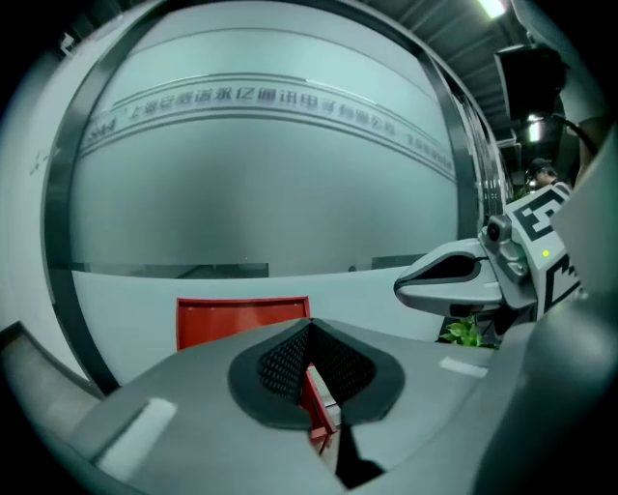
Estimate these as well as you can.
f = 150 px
Which object has the greater depth, the surface at (306, 171) or the surface at (341, 301)? Tell me briefly.
Answer:
The surface at (341, 301), by depth.
The surface at (372, 242) vs the surface at (235, 207): how much deeper into the scene is the first? Answer in a sentence.
Answer:
I'd say 116 mm.
is the surface at (306, 131) behind the surface at (376, 262) depth-wise
Write 1 for yes and 0 for no.
Answer:
0
what is distance of the surface at (438, 229) to the camera
Answer in a sentence.
Answer:
The surface at (438, 229) sits about 552 mm away.
How far does the surface at (341, 301) sit from the surface at (438, 229)? Tell me briefly.
Answer:
Just about 589 mm.
